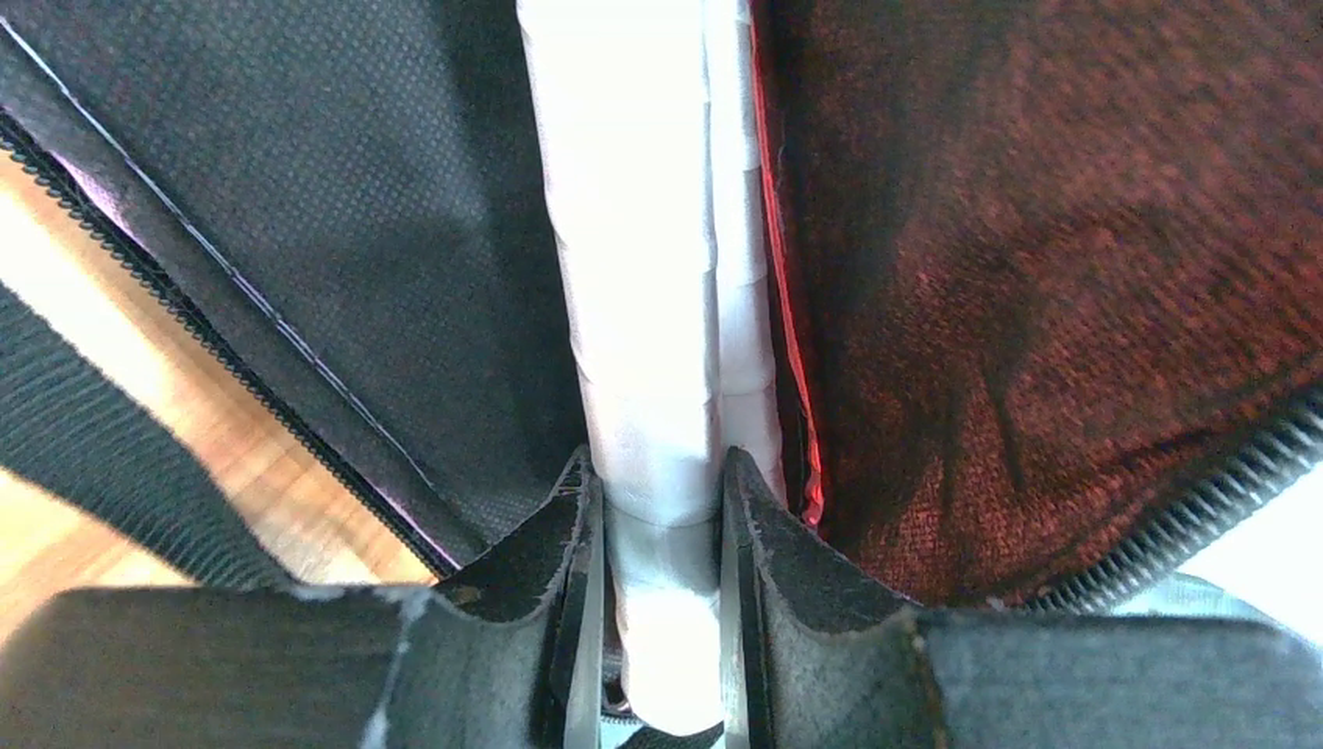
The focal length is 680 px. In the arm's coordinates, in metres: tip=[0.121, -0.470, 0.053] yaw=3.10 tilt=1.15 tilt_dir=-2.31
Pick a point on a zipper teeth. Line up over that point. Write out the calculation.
Zipper teeth: pixel (1275, 459)
Where the gripper would land: (571, 443)
Gap right in the image ≈ -0.017 m (as if seen from straight overhead; perspective puts the point's pixel right of the landing spot)
Gap up in the image ≈ 0.017 m (as if seen from straight overhead; perspective puts the point's pixel below the landing spot)
Image right, in the arm's axes = (cos(yaw), sin(yaw)) = (cos(3.10), sin(3.10)) = (-0.999, 0.042)
Image up, in the arm's axes = (-sin(yaw), cos(yaw)) = (-0.042, -0.999)
Move = gap right × image right + gap up × image up = -0.017 × (-0.999, 0.042) + 0.017 × (-0.042, -0.999) = (0.016, -0.018) m
New position = tip + move = (0.121, -0.470) + (0.016, -0.018) = (0.137, -0.488) m
Distance to move = √(0.016² + (-0.018)²) = 0.024 m
Lined up already (within 0.02 m)? 0.024 ≥ 0.02, so no
